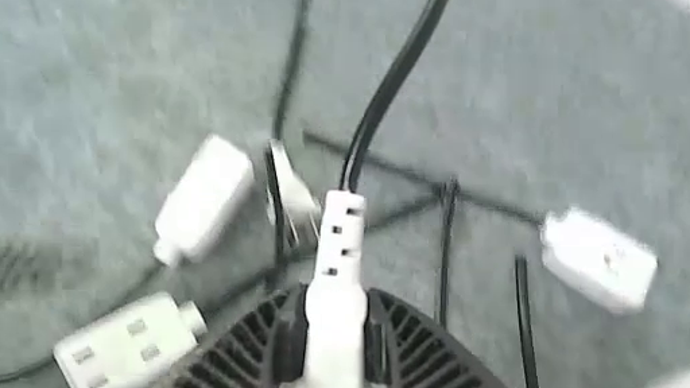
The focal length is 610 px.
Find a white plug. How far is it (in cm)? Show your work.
Location: (589, 256)
Opposite edges: (578, 289), (614, 227)
Size in pixels = √((614 − 578)² + (289 − 227)²) = 72 px
True size ≈ 3.8 cm
Distance = focal length × true size ÷ size in pixels = 610 × 3.8 ÷ 72 = 32.2 cm
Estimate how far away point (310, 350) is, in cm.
11.6
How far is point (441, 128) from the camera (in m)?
0.33
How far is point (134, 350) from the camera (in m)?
0.25
